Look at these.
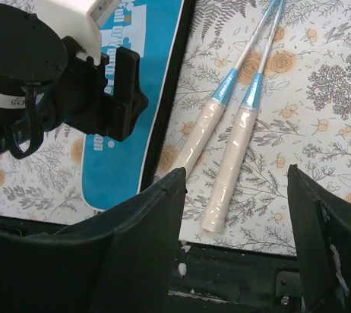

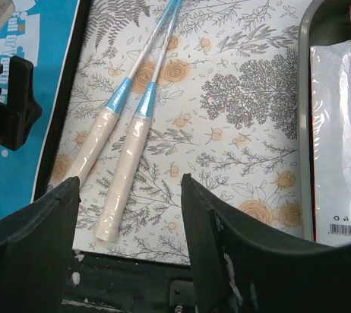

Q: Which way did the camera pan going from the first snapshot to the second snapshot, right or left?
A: right
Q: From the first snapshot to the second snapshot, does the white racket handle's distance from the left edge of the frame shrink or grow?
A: shrink
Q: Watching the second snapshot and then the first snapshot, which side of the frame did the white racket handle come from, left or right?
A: left
